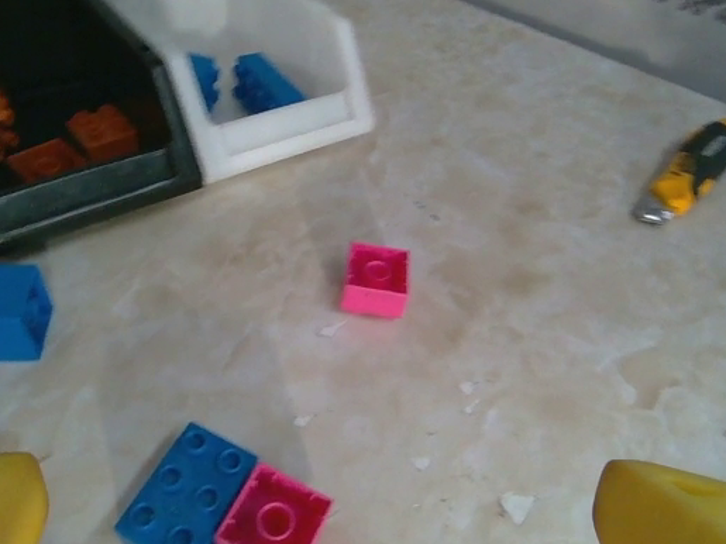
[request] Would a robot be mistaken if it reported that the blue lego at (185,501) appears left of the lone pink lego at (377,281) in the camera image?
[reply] no
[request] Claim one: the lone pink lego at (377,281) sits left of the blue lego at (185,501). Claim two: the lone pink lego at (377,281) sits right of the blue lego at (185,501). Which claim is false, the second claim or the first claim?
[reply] the first claim
